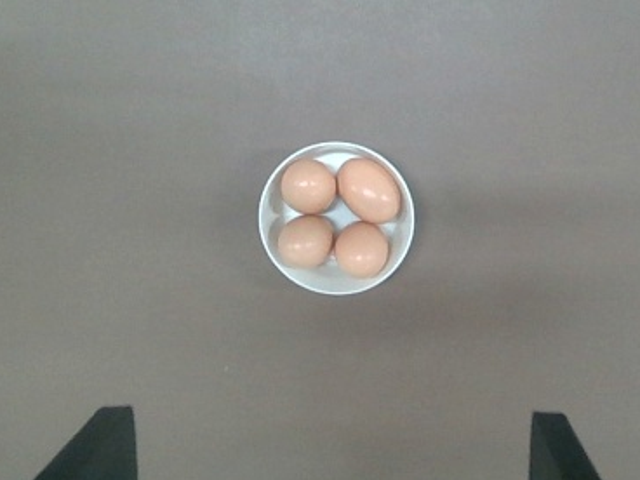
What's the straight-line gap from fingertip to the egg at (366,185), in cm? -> The egg at (366,185) is 35.3 cm away.
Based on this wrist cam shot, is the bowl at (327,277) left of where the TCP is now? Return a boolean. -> true
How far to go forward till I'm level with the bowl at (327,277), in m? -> Looks like 0.362 m.
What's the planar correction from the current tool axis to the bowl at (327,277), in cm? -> It's 2.9 cm left and 5.6 cm down in the gripper's frame.
